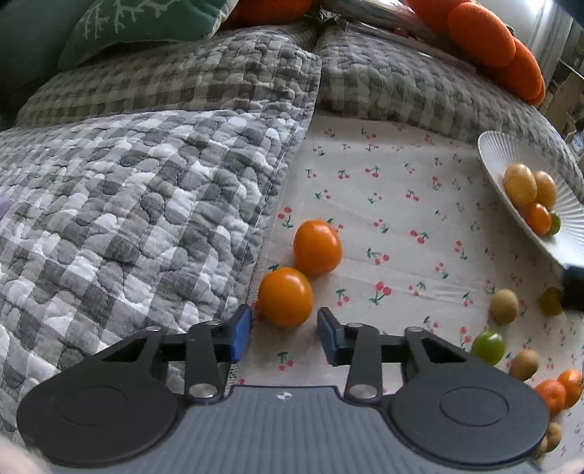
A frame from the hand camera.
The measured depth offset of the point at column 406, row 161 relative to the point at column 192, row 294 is one hundred sixteen millimetres.
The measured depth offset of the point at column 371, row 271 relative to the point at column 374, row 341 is one hundred millimetres.
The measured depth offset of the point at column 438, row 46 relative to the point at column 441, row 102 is ninety-four millimetres.
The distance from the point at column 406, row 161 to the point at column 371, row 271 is one hundred forty millimetres.
